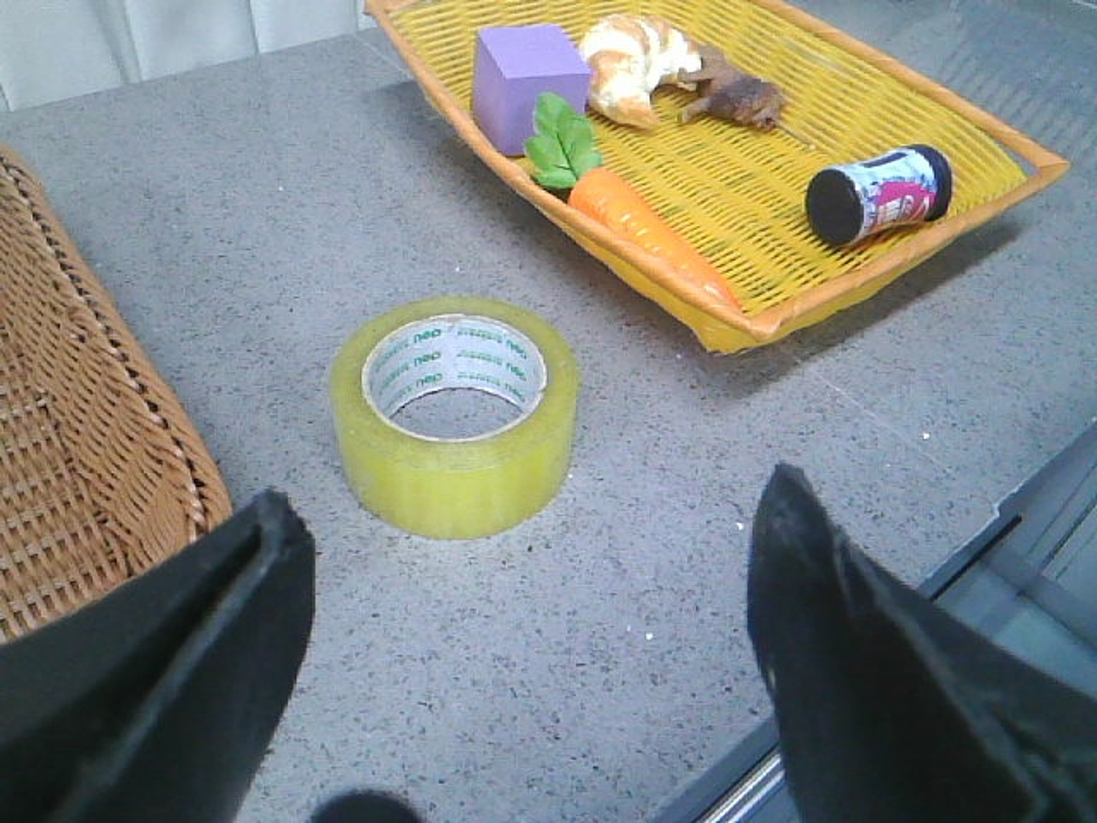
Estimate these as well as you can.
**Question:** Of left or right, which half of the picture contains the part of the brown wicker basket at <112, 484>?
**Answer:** left

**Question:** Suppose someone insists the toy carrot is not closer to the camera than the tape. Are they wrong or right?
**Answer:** right

